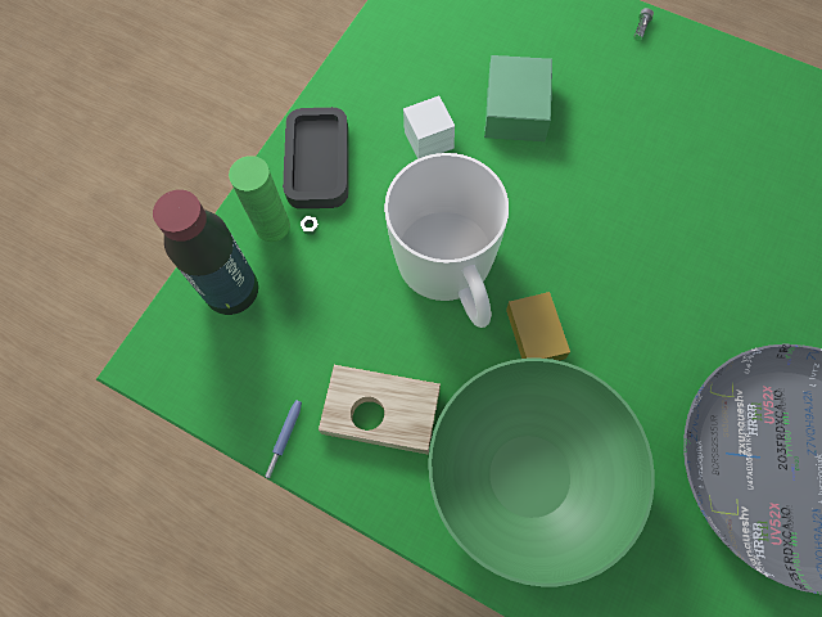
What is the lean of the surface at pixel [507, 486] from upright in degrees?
about 90°

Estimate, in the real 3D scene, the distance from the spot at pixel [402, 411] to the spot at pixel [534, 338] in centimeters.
about 11 cm

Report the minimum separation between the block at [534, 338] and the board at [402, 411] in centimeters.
about 7 cm

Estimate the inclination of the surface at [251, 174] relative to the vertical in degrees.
about 90°

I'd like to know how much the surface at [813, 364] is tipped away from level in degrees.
about 44°

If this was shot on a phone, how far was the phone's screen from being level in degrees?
about 21°

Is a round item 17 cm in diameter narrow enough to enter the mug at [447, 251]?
no

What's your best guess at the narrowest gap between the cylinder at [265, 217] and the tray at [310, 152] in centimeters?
about 1 cm

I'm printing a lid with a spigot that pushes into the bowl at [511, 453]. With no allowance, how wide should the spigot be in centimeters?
about 14 cm

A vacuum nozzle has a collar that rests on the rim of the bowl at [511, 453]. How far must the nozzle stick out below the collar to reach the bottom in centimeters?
about 5 cm

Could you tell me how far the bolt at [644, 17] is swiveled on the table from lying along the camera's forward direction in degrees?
about 27°

